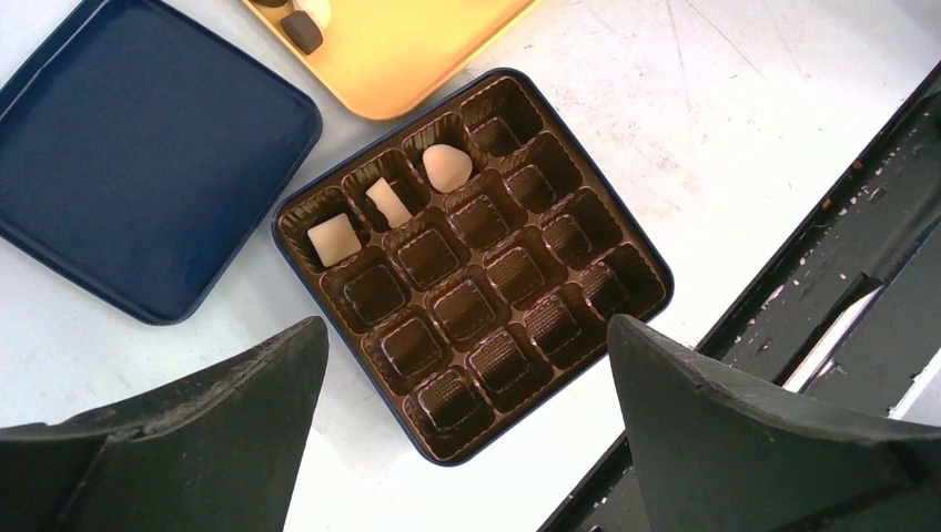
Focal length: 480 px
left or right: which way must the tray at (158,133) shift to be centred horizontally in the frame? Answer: Right.
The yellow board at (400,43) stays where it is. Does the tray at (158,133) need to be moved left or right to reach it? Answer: Right.
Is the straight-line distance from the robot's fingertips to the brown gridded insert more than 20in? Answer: No.
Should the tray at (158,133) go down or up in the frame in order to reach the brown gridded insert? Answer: Down.
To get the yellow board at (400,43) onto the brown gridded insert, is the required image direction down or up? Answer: Down.
